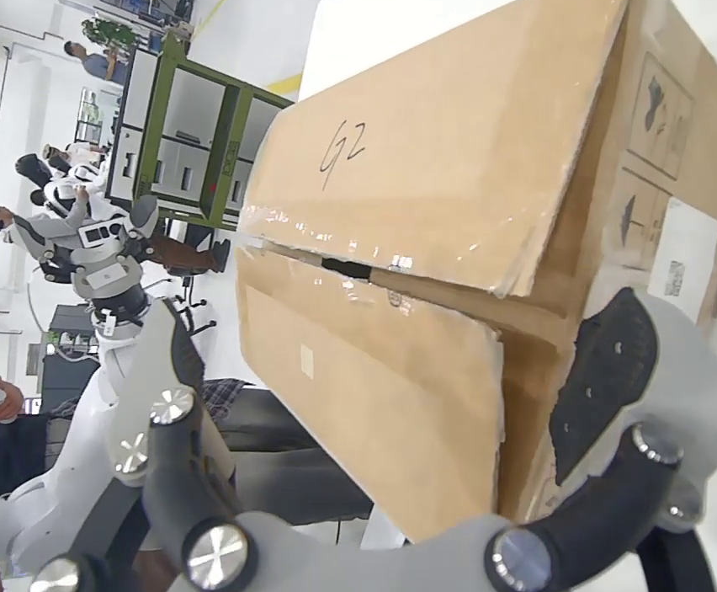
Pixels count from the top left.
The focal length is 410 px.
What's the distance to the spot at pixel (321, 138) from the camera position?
About 26.9 cm
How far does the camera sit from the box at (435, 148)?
About 16.7 cm
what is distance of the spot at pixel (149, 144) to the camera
About 167.4 cm
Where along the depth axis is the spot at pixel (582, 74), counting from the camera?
About 11.4 cm
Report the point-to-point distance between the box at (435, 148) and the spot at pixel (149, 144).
About 184.3 cm
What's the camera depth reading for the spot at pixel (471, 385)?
About 14.5 cm
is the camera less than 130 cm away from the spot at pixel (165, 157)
No
